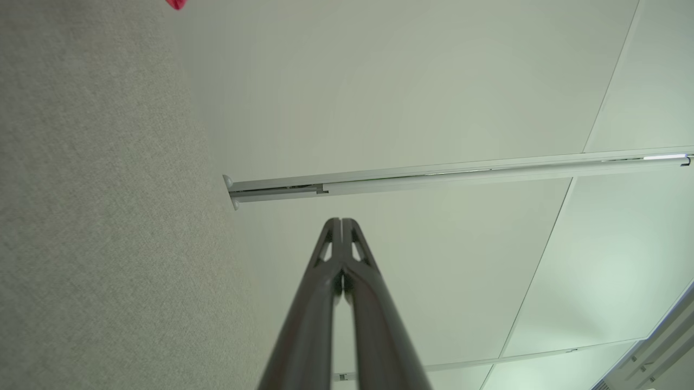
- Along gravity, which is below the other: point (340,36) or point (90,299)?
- point (90,299)
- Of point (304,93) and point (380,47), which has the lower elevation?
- point (304,93)
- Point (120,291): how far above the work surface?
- approximately 0.0 centimeters
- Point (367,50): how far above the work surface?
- approximately 27.4 centimeters
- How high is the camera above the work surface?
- approximately 15.2 centimeters
